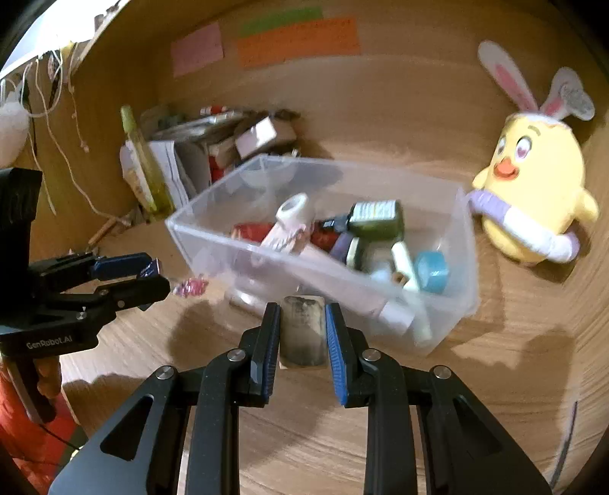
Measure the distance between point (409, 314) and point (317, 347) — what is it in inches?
2.42

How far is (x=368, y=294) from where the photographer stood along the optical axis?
0.444 ft

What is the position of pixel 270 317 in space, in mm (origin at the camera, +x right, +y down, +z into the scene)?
(-14, 30, 106)

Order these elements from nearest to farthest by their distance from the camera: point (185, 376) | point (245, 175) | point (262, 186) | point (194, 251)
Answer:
point (185, 376) → point (194, 251) → point (245, 175) → point (262, 186)

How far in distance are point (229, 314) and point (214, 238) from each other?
3.08 inches

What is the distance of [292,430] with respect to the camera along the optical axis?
128 mm

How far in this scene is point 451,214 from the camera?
22.2 cm

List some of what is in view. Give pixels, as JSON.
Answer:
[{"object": "orange paper sheet", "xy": [298, 39]}]

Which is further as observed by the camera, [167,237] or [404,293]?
[167,237]

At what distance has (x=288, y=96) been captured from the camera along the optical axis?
0.32m

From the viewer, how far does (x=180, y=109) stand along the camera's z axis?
0.41 m

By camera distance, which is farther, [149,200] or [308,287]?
[149,200]

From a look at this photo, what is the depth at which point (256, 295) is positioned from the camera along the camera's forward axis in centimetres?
21.3

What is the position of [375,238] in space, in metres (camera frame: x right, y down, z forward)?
(0.074, -0.015, 0.225)

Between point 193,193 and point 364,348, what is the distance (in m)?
0.34

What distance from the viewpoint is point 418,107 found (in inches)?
10.00

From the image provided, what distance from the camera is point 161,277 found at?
14.3 cm

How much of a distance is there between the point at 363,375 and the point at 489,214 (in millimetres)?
212
